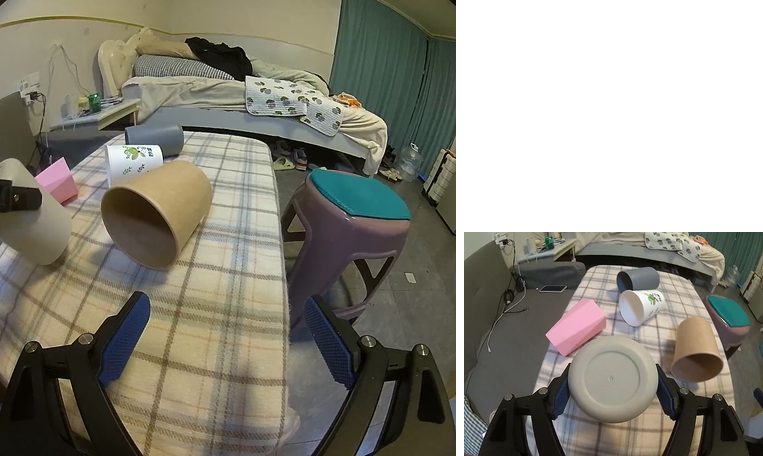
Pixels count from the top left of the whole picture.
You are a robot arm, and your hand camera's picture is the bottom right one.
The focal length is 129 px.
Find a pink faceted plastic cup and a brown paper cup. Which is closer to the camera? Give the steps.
Pink faceted plastic cup: pixel (576, 326), depth ≈ 19.3 cm
Brown paper cup: pixel (696, 349), depth ≈ 14.2 cm
Comparison: 14.2 < 19.3
Closer: brown paper cup
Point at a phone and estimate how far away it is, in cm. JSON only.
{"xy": [553, 288], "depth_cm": 67.4}
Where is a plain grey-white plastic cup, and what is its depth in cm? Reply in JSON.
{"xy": [613, 378], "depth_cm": 7.9}
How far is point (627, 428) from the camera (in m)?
0.146
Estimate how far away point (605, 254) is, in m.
1.177
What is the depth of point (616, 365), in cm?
8.3
